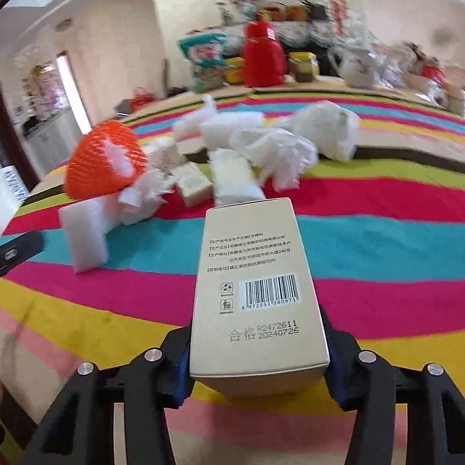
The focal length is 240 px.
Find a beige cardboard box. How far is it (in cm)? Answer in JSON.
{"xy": [259, 341], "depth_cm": 8.3}
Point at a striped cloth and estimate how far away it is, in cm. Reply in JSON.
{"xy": [436, 256], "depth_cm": 15.3}
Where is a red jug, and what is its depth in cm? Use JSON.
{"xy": [263, 52], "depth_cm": 53.1}
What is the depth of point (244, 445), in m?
0.093
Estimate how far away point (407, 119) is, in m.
0.367
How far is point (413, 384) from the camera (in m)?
0.063
